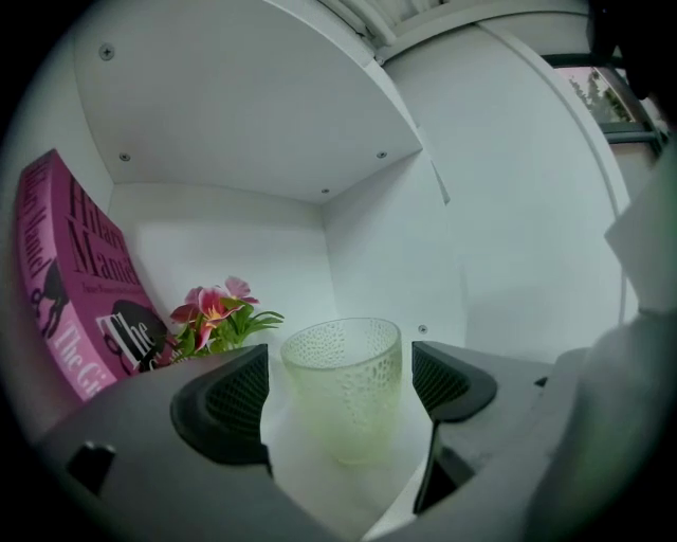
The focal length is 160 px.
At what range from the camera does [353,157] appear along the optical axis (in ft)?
0.67

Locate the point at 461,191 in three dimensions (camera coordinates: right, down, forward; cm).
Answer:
(35.9, -23.2, 37.9)

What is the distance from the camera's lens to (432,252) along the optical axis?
0.21 metres

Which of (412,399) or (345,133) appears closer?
(345,133)

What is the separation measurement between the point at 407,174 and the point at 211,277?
0.32 metres

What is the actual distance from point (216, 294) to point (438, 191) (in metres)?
0.29

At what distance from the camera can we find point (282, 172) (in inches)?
8.29

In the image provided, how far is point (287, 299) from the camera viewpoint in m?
0.26

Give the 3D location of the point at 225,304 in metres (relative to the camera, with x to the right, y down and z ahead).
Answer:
(-0.096, 0.029, 0.115)

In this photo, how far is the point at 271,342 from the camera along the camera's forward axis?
0.23 metres

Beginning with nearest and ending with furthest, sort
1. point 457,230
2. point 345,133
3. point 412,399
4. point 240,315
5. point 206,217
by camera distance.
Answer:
1. point 240,315
2. point 345,133
3. point 206,217
4. point 412,399
5. point 457,230

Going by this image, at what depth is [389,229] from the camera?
0.813ft

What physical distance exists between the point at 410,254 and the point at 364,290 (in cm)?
10.7

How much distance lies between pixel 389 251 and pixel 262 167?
0.23 m

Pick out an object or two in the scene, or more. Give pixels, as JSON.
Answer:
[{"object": "cup", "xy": [341, 361]}]

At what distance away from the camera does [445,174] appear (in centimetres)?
39.6

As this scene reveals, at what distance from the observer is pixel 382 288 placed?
266mm

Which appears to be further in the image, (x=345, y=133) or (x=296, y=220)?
(x=296, y=220)
